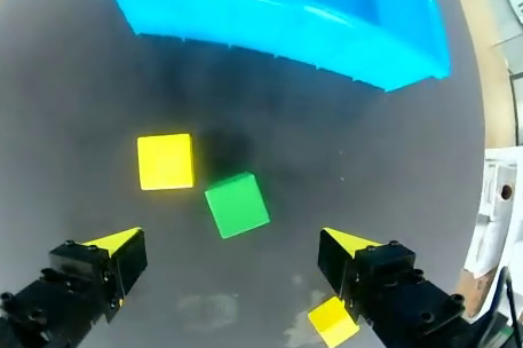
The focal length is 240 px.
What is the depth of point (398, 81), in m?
0.155
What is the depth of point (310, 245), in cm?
16.1
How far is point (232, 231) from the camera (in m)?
0.130
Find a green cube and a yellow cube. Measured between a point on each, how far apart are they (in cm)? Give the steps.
Green cube: at (237, 206), depth ≈ 13.1 cm
Yellow cube: at (166, 155), depth ≈ 12.7 cm
Gap across the image ≈ 4.8 cm
Depth gap = 13.1 - 12.7 = 0.4 cm
Distance = sqrt(gap across the image^2 + depth gap^2) = sqrt(4.8^2 + 0.4^2) = 4.8 cm
